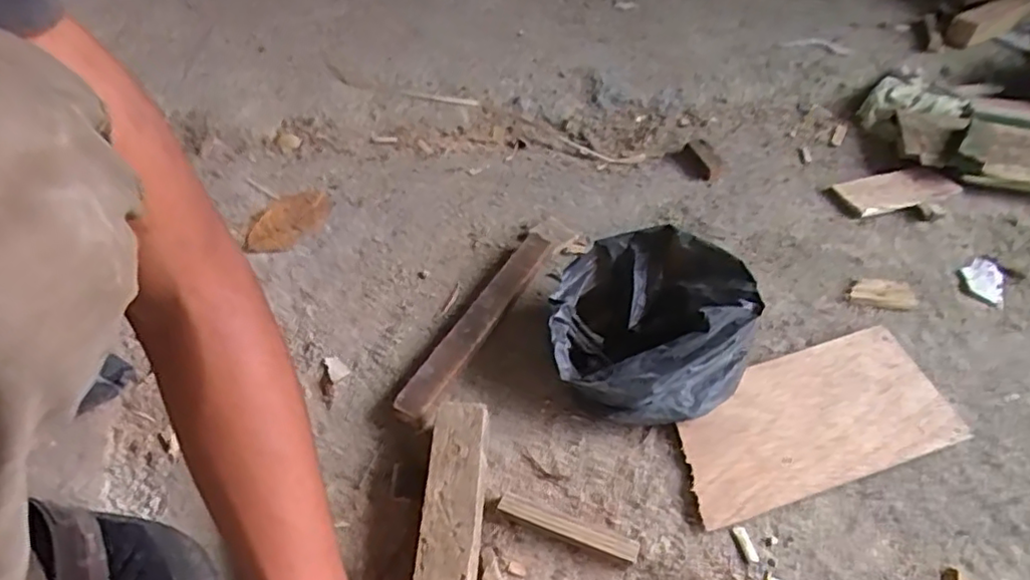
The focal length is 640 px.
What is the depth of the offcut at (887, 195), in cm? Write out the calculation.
Edge pixels: (841, 202), (951, 179)
Physical span ≈ 15.4 cm
Apparent span = sqrt((951 - 841)^2 + (202 - 179)^2) = 112 px
Depth = focal length * physical span / apparent span = 640 * 15.4 / 112 = 88.0 cm
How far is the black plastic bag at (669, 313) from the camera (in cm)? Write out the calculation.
Edge pixels: (548, 325), (757, 325)
Physical span ≈ 20.2 cm
Apparent span = 757 - 548 = 209 px
Depth = focal length * physical span / apparent span = 640 * 20.2 / 209 = 61.9 cm
